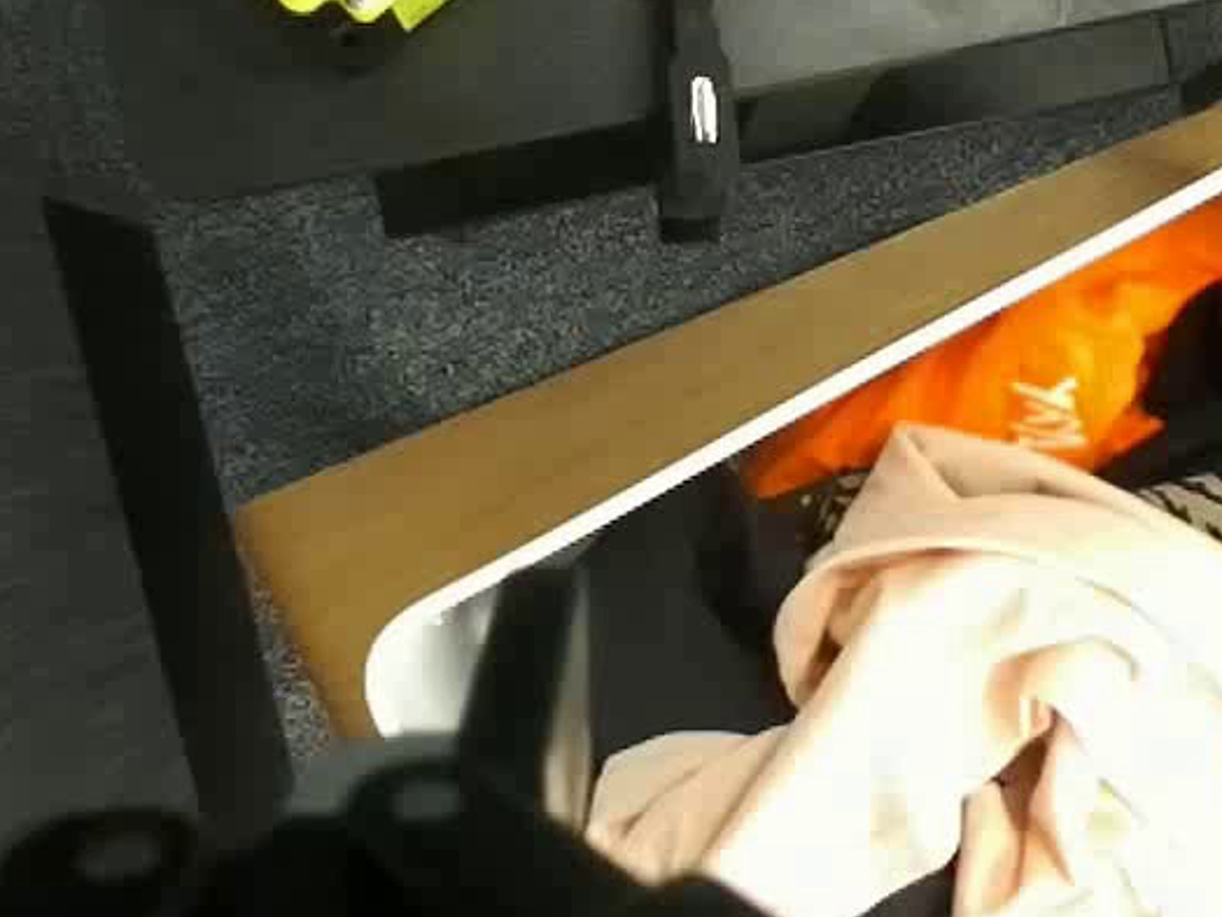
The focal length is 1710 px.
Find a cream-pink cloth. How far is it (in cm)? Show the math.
Position in the image: (1048, 724)
Endpoints: (934, 869), (1073, 471)
Size in the image = √((1073 - 934)² + (869 - 471)²) = 422 px
Real size ≈ 13.2 cm
Distance from the camera = focal length · real size / size in the image = 1710 · 13.2 / 422 = 53.5 cm
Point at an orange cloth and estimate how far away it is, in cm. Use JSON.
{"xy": [1027, 379], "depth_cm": 62.0}
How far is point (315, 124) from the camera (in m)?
0.528
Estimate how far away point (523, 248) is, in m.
1.306
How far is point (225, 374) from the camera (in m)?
1.304
